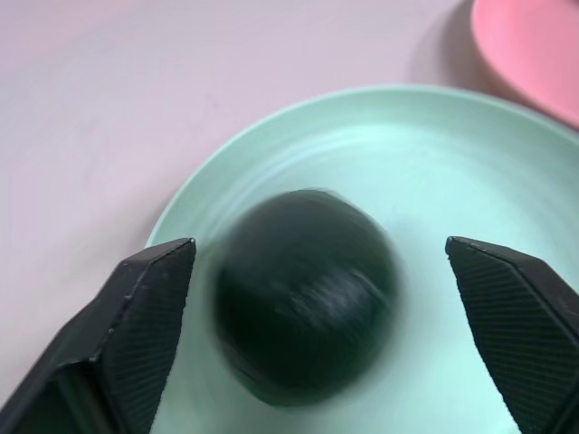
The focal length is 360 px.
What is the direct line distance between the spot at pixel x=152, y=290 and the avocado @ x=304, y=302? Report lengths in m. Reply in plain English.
The real-world distance between the spot at pixel x=152, y=290 and the avocado @ x=304, y=302 is approximately 0.04 m.
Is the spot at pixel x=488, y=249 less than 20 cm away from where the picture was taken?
yes
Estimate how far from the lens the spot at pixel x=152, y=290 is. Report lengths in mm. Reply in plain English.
The spot at pixel x=152, y=290 appears at a camera distance of 72 mm.
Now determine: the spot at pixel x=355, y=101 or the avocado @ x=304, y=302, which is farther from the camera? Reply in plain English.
Of the spot at pixel x=355, y=101 and the avocado @ x=304, y=302, the camera is farther from the spot at pixel x=355, y=101.
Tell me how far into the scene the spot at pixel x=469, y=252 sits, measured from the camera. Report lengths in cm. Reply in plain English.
From where the picture was taken, the spot at pixel x=469, y=252 is about 9 cm away.
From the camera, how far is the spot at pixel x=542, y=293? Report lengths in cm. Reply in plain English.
The camera is separated from the spot at pixel x=542, y=293 by 7 cm.
